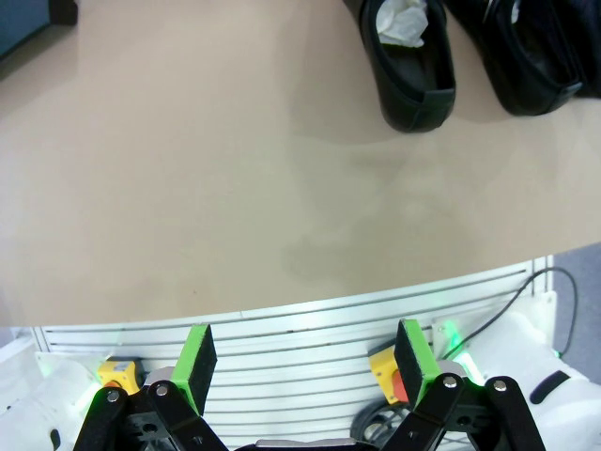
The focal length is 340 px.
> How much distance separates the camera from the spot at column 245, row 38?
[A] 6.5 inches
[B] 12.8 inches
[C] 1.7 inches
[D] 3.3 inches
B
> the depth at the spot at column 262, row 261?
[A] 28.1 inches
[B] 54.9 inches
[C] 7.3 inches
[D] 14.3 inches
D
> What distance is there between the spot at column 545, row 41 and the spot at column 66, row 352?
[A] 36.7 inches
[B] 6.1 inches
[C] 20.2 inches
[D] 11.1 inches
A
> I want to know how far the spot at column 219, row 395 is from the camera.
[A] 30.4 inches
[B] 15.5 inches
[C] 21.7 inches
C
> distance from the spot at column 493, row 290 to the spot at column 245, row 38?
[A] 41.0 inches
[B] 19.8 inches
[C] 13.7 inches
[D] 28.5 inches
B
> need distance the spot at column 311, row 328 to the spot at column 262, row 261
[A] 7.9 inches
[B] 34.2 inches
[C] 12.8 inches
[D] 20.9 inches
A
